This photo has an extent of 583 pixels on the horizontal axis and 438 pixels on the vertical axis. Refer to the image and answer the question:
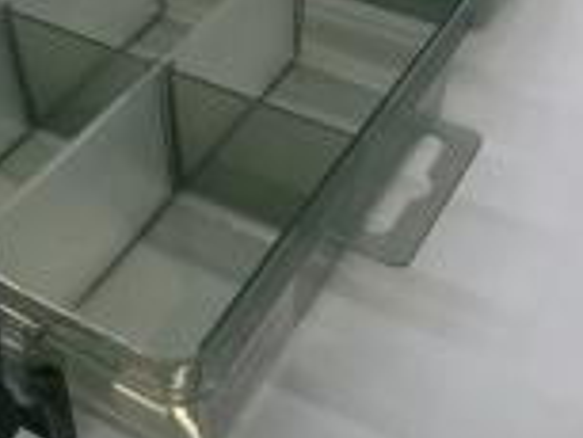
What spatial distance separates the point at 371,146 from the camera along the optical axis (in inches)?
6.80

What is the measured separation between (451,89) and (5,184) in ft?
0.417

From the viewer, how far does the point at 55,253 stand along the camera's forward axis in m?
0.171

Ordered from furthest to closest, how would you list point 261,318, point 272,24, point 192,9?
point 192,9 > point 272,24 > point 261,318

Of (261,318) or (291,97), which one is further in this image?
(291,97)

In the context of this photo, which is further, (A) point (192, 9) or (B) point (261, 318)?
(A) point (192, 9)

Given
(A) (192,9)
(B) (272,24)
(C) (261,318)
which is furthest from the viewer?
(A) (192,9)

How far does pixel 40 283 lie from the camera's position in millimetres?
170

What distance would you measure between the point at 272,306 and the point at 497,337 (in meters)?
0.062

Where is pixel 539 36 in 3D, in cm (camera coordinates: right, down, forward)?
(7.6, -5.6, 26.1)

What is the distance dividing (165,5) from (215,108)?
0.092m

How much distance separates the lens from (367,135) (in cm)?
16.8

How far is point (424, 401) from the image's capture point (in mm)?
175

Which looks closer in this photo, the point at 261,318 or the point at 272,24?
the point at 261,318

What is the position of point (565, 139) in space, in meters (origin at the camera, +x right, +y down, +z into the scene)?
(0.074, -0.022, 0.229)

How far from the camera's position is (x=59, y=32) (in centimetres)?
19.0

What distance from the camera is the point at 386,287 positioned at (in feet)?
0.638

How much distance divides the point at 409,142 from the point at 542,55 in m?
0.097

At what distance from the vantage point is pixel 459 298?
0.193 metres

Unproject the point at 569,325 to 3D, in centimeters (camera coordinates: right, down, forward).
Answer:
(6.2, 2.4, 18.9)

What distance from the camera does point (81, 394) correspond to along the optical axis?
0.159 metres

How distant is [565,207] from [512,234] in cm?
1.7

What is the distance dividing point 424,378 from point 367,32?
101 millimetres
